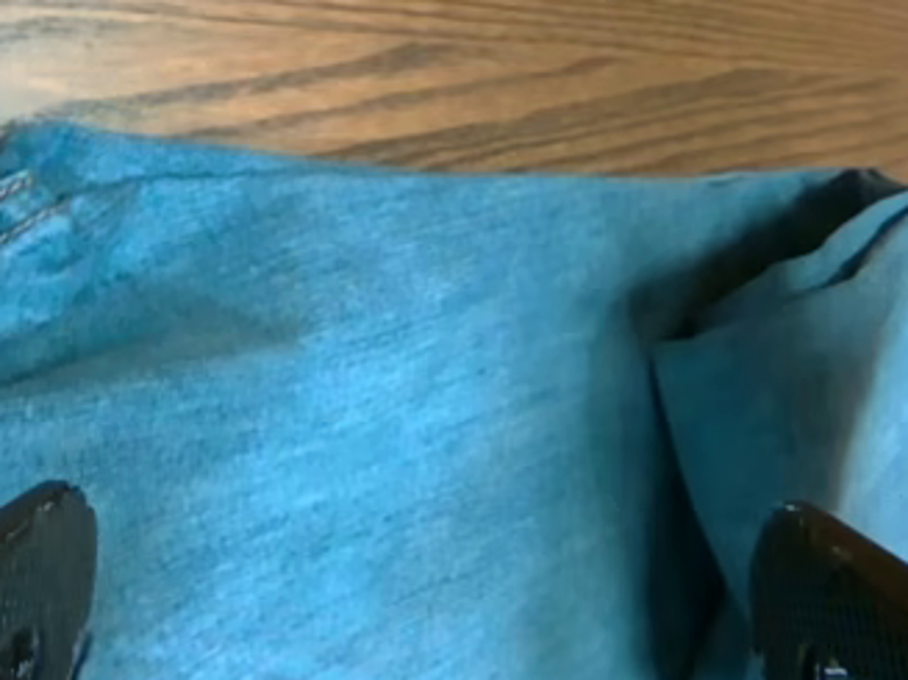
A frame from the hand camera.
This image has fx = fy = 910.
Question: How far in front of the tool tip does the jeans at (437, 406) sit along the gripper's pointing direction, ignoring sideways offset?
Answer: About 12.8 cm.

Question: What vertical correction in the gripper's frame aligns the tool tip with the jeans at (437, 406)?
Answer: Down 8.4 cm.

